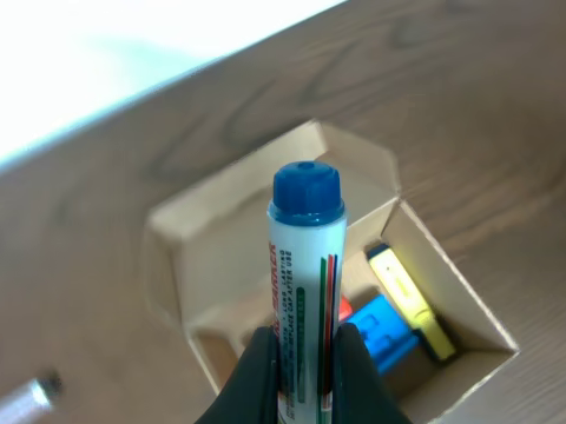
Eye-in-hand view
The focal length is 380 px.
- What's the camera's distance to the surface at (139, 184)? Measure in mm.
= 431
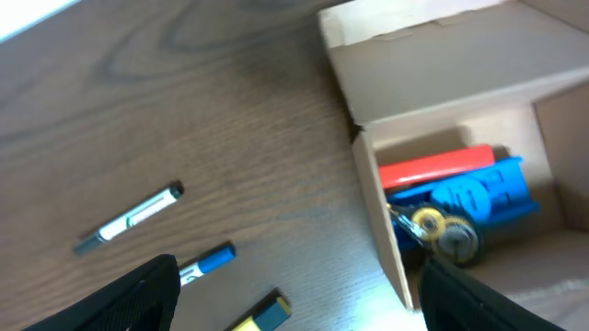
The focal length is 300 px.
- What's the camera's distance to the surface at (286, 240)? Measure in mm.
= 317
